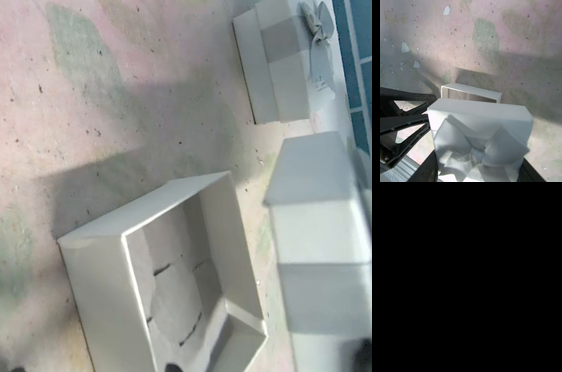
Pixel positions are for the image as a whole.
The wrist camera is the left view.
How far into the scene is the lid near <325, 230>, counting from the camera? (in mm)
Somewhere near 95 mm.
Compute the depth of the point at <2, 302> in camera coordinates. (in mm)
About 91 mm from the camera.
What depth would a depth sensor at the camera report for the point at <221, 130>? (in mm)
217 mm.
Out of the point at <188, 321> and the point at <1, 82>, which is closer in?
The point at <1, 82> sits closer.
